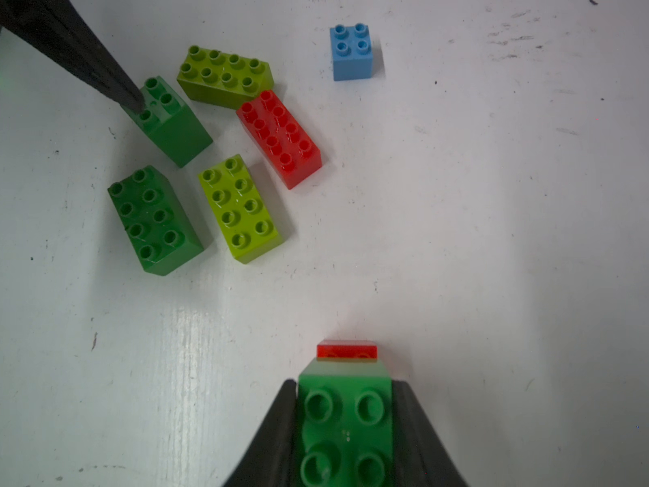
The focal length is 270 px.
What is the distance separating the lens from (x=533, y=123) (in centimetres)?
21.1

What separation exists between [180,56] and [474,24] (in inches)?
10.37

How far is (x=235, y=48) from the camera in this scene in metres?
0.24

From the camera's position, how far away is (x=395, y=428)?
0.264 feet

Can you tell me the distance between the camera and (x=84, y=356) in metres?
0.19

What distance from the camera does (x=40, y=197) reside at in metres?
0.22

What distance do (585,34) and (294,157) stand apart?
0.29m

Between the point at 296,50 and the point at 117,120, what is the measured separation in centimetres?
15.6

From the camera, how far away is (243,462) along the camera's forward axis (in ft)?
0.21

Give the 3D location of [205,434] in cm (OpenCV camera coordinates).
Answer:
(-7.1, 10.8, 17.2)

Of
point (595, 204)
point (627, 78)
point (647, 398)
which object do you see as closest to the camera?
point (647, 398)

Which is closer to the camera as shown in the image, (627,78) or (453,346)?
(453,346)

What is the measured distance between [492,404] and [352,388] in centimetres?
13.5

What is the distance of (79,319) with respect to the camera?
0.635 ft

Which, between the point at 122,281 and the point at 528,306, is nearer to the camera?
the point at 528,306

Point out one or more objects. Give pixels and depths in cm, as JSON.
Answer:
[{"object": "lime oblong brick", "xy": [239, 208], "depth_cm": 18.6}, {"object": "green square brick", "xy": [345, 430], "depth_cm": 8.3}]

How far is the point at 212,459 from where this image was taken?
16.8 cm

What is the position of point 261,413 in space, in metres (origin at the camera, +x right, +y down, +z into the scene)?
(-0.038, 0.098, 0.172)
